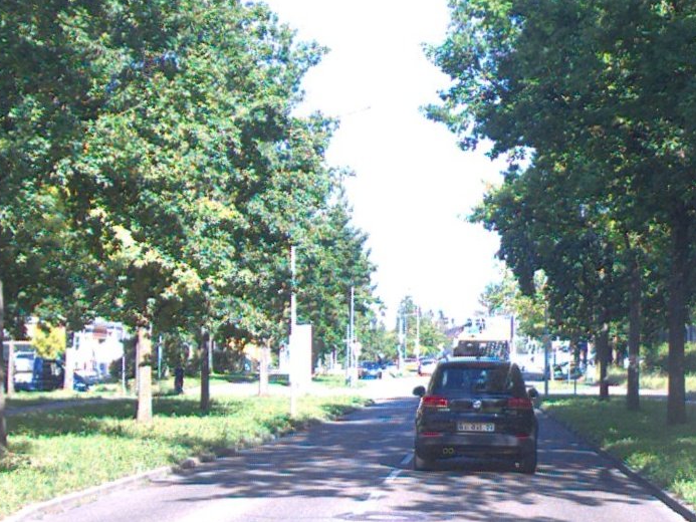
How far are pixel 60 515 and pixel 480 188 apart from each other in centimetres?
3440

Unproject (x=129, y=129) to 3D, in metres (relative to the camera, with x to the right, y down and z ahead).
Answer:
(-3.36, -1.92, 25.89)

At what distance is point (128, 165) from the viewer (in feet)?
86.1

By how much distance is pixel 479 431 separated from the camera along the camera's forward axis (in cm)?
2292

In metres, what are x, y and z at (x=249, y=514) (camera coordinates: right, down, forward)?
(-1.08, 2.68, 18.12)

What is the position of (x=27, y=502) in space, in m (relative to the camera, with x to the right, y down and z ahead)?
(-3.56, 2.59, 18.61)

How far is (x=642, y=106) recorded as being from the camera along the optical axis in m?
28.4

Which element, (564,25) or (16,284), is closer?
(564,25)

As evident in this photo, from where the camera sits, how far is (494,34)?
27.5 meters

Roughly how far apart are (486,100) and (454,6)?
5.22ft

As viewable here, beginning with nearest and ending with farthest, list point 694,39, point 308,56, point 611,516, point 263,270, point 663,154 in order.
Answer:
point 611,516
point 694,39
point 663,154
point 308,56
point 263,270

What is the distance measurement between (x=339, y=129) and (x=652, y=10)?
65.4 feet

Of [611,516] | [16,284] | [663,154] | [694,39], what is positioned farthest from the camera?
[16,284]

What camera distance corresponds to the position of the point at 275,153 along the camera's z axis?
37.8 meters

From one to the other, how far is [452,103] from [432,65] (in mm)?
835

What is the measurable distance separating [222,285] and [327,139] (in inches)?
246

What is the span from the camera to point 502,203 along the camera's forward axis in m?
48.0

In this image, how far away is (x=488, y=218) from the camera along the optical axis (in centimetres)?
5189

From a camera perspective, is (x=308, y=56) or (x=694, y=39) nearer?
(x=694, y=39)

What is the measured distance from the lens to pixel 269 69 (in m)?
39.4

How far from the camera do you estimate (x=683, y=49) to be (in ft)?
73.5

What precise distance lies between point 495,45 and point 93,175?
23.3 ft
